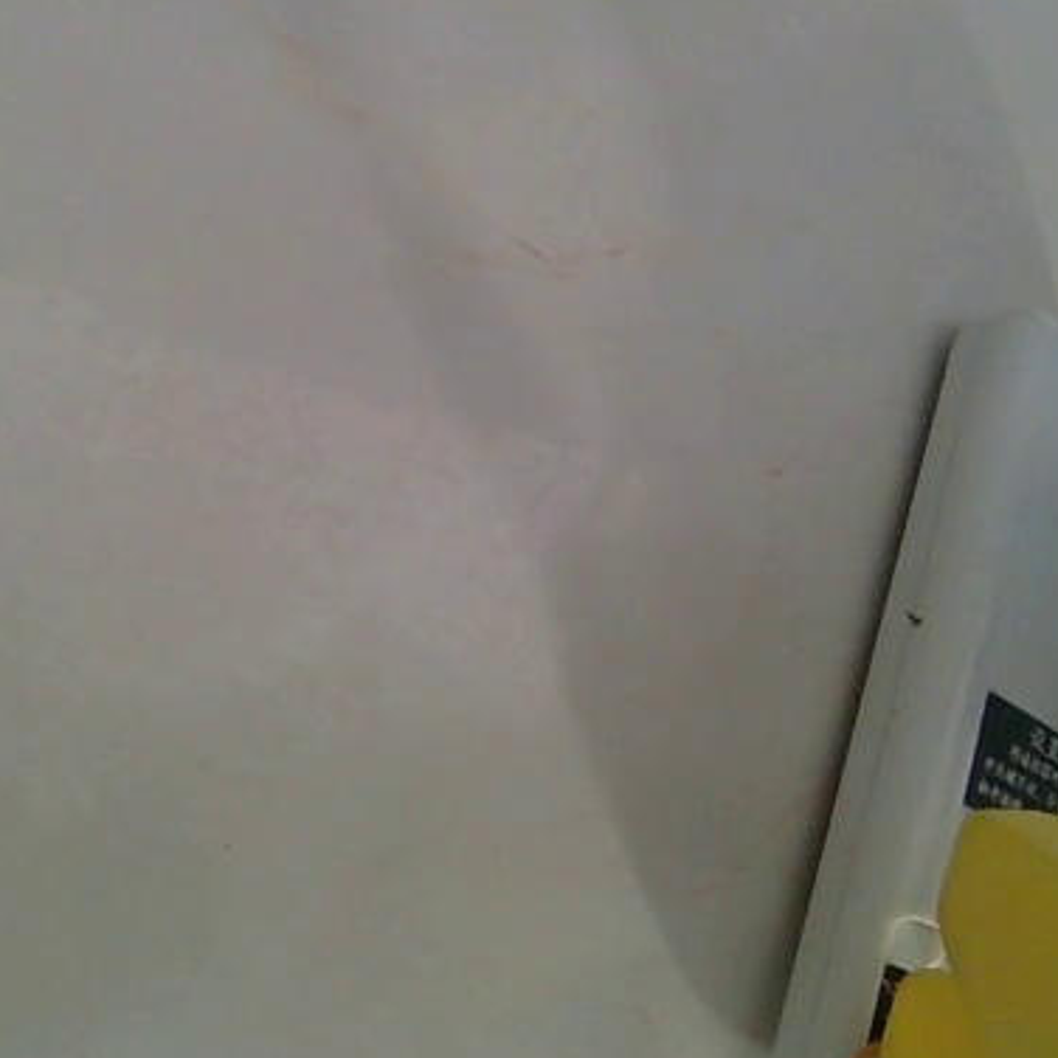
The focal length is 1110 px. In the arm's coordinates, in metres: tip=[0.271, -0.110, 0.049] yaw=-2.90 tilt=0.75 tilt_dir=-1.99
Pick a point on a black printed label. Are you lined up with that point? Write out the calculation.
Black printed label: pixel (1025, 763)
Spot straight below the gripper: (244, 806)
Offset right in the picture ≈ 0.113 m
Offset up in the picture ≈ -0.003 m
Picture right, in the arm's axes = (cos(yaw), sin(yaw)) = (cos(-2.90), sin(-2.90)) = (-0.971, -0.239)
Picture up, in the arm's axes = (-sin(yaw), cos(yaw)) = (0.239, -0.971)
Move = offset right × picture right + offset up × picture up = 0.113 × (-0.971, -0.239) + (-0.003) × (0.239, -0.971) = (-0.110, -0.024) m
Target = tip + move = (0.271, -0.110) + (-0.110, -0.024) = (0.161, -0.134) m
Distance to move = √((-0.110)² + (-0.024)²) = 0.113 m
Lined up (within 0.02 m)? 0.113 ≥ 0.02, so no
